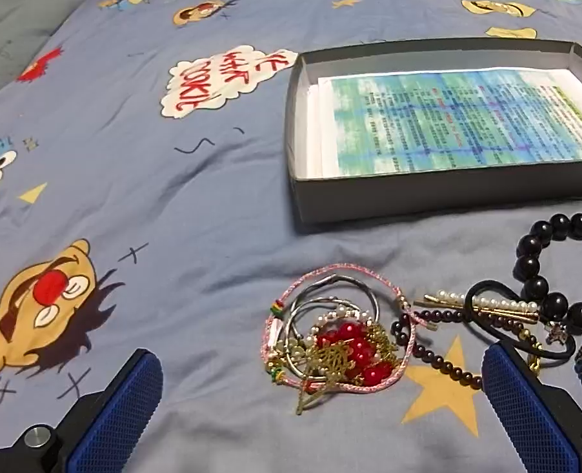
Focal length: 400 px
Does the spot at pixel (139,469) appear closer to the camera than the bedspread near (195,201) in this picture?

yes

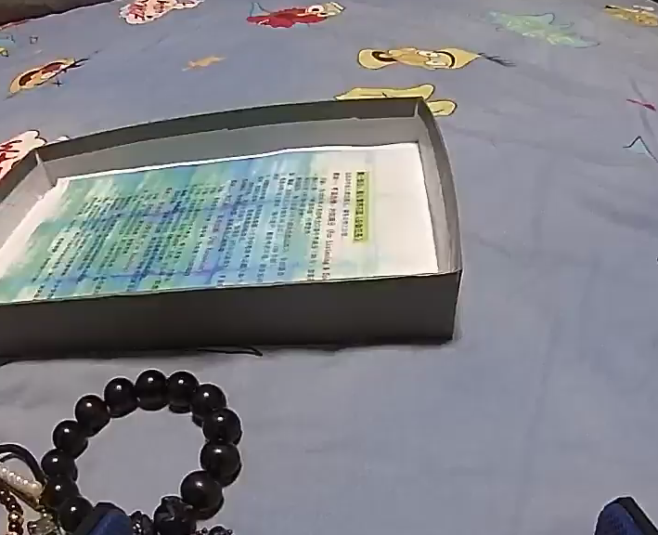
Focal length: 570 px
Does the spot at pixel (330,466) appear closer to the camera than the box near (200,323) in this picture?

yes

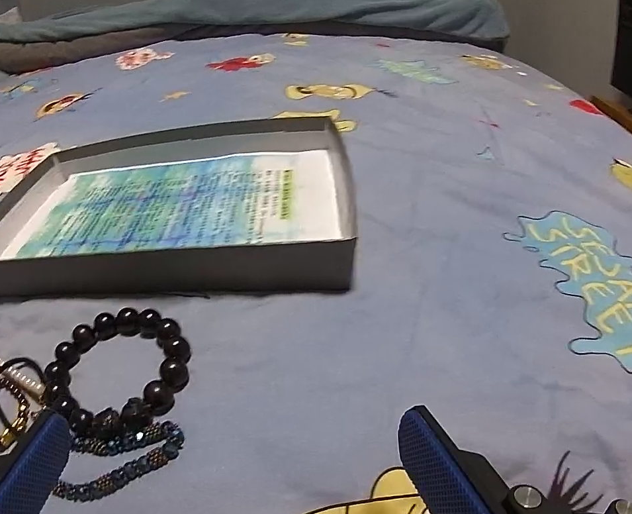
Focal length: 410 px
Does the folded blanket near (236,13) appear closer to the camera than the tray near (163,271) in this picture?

no

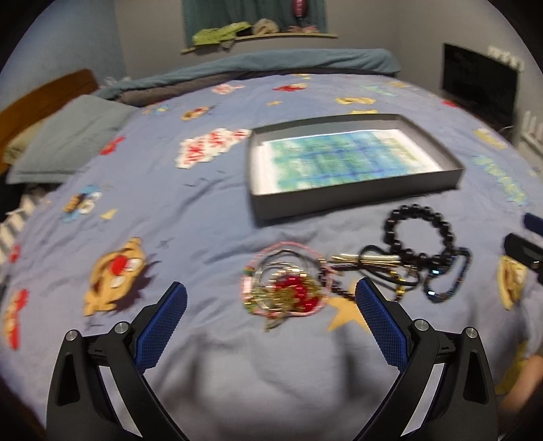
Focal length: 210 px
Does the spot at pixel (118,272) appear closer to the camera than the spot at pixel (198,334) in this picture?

no

